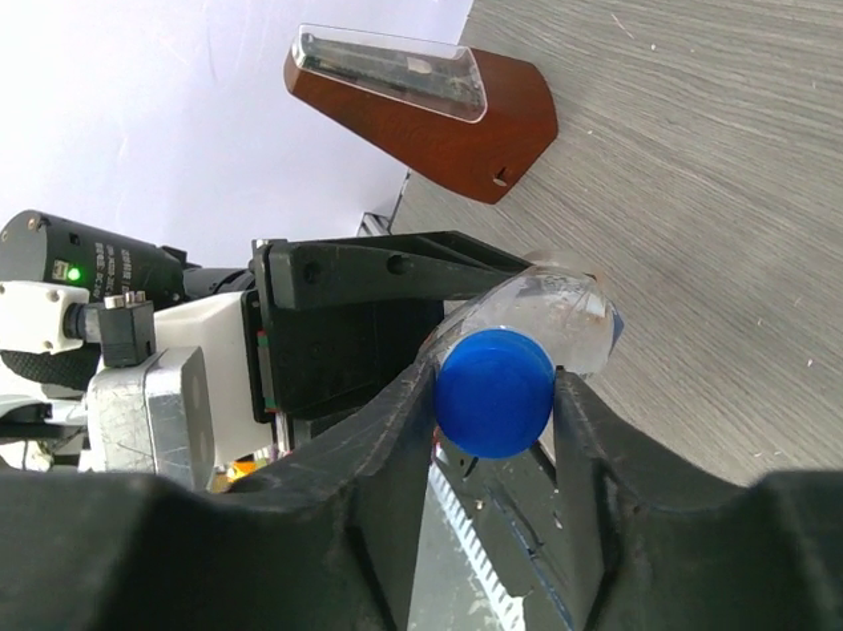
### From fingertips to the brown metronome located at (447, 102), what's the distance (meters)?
0.335

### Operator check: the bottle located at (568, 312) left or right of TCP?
right

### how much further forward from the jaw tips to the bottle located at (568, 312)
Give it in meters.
0.050

